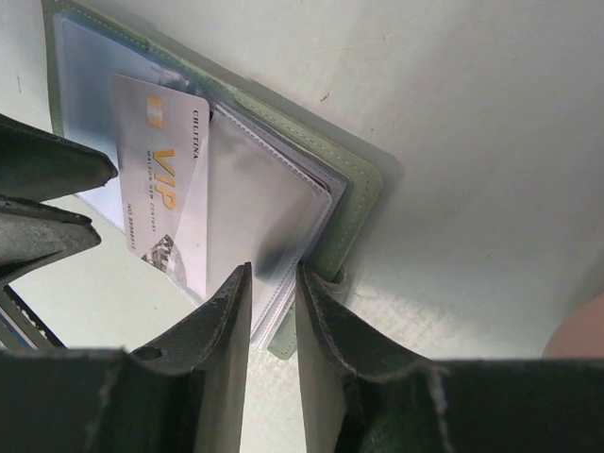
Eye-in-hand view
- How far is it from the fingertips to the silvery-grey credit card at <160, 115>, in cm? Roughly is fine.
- About 7 centimeters.
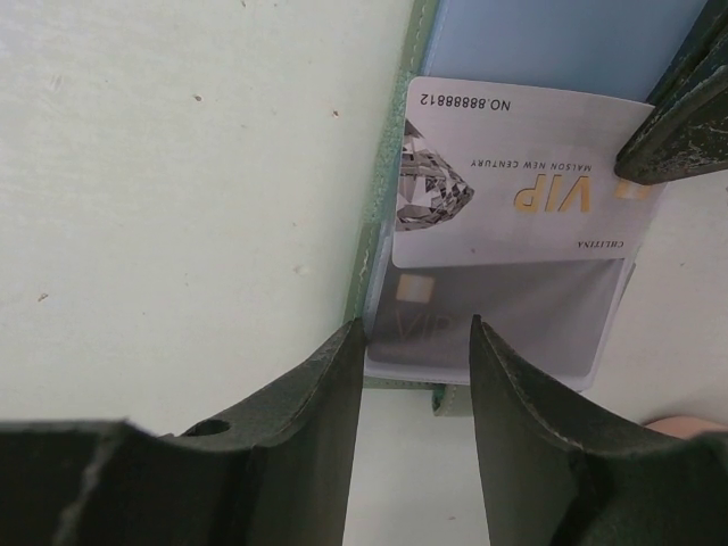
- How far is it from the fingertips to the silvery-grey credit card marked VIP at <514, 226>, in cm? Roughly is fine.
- About 4 centimeters.
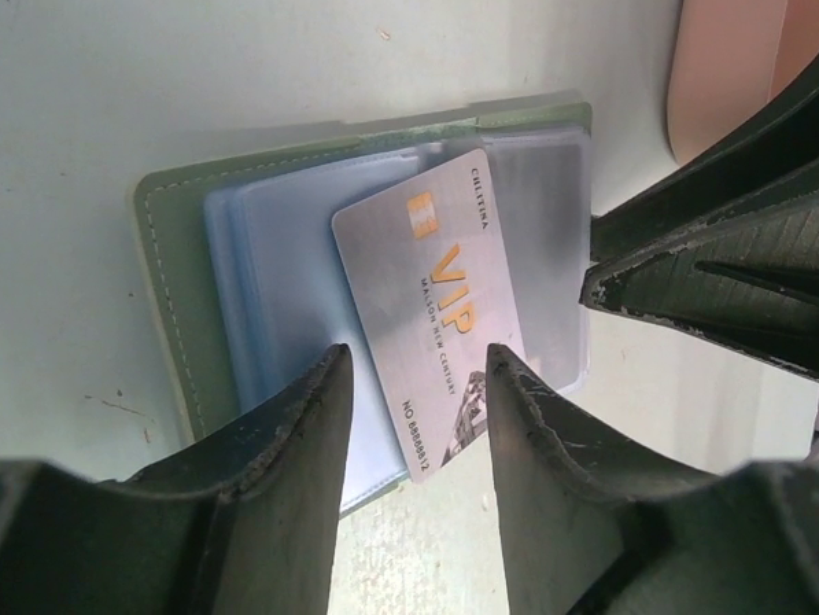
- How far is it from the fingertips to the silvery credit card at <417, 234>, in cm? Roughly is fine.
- About 3 centimeters.
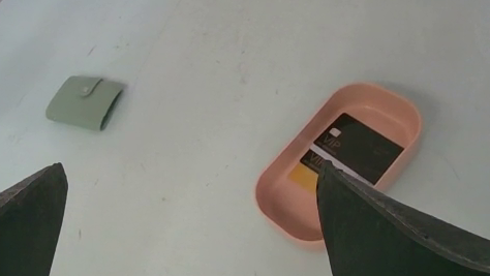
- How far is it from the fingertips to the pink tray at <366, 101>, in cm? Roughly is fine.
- About 40 centimeters.
